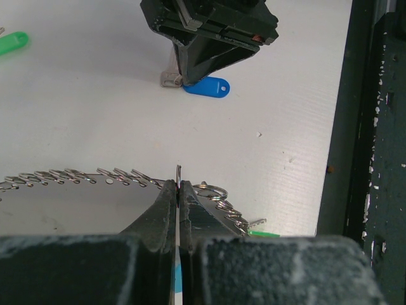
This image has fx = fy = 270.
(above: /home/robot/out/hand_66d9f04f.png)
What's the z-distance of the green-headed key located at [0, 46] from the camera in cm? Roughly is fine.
~26 cm
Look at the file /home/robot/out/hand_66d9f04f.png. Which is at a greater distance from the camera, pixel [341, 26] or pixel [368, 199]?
pixel [341, 26]
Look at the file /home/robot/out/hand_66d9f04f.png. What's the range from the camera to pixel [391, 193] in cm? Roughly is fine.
~27 cm
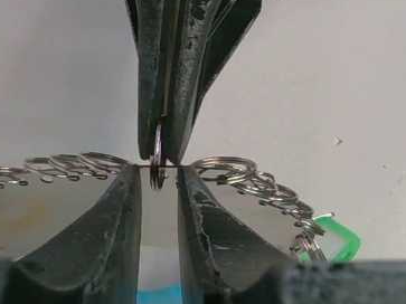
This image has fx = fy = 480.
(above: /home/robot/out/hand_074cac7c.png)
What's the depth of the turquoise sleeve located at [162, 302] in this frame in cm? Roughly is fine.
~25 cm
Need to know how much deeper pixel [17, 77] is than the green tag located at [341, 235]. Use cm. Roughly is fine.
~6 cm
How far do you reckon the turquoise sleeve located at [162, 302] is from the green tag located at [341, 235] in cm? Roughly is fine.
~10 cm
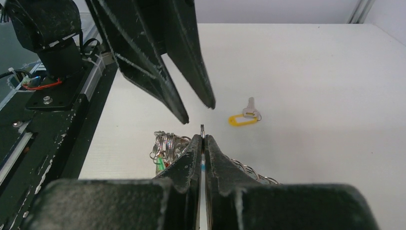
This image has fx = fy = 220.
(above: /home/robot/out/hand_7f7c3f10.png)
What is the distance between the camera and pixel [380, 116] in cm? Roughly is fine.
~36 cm
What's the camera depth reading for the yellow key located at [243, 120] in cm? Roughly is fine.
~35 cm
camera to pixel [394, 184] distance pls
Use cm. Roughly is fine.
~28 cm
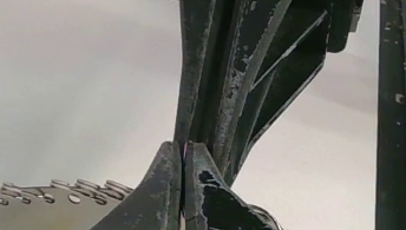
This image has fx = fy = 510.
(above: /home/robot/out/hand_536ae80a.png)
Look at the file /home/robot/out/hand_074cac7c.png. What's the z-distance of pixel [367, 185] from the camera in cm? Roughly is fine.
~27 cm
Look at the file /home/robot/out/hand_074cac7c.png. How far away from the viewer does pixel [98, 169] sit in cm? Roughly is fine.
~15 cm
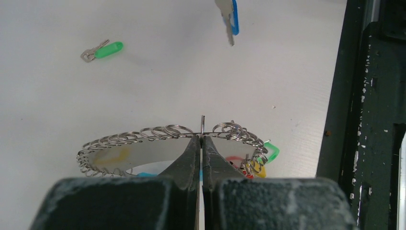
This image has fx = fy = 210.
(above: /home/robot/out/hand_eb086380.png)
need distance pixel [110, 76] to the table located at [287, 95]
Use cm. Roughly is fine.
~27 cm
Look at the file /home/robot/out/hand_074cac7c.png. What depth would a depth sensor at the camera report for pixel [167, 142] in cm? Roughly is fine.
~14 cm
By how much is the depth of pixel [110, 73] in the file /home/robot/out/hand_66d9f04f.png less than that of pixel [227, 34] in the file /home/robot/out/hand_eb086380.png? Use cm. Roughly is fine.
6 cm
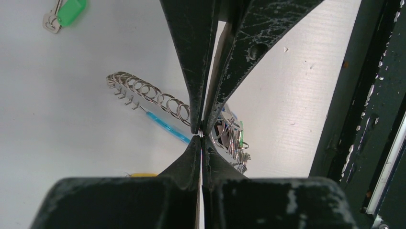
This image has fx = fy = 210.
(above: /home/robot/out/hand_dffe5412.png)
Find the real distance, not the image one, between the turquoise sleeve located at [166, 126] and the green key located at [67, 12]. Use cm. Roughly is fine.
~19 cm
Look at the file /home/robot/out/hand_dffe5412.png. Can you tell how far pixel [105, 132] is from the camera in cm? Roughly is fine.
~30 cm
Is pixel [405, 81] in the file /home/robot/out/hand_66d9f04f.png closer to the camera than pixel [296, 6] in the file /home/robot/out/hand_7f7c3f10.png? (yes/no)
yes
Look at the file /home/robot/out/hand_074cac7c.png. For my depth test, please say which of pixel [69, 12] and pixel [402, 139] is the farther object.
pixel [69, 12]
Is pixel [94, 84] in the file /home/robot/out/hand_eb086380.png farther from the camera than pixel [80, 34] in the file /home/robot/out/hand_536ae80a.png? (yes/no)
no
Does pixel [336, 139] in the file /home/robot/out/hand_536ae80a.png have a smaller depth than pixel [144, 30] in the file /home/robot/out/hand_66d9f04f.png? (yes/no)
no
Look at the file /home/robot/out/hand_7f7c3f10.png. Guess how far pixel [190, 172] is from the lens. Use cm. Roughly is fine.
~8 cm
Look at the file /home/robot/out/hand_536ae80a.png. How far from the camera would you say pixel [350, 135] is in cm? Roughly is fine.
~46 cm
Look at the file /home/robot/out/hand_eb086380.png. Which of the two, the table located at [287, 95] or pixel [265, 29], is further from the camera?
pixel [265, 29]
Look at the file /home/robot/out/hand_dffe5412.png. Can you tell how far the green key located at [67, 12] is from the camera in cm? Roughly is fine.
~26 cm
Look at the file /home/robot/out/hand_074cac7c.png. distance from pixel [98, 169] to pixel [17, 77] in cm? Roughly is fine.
~21 cm
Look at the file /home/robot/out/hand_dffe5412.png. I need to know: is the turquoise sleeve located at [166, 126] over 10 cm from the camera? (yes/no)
yes
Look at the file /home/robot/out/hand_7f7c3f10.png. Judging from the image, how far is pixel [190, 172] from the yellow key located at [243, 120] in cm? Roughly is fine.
~27 cm
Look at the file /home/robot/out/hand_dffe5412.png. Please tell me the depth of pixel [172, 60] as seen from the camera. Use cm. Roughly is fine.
~27 cm
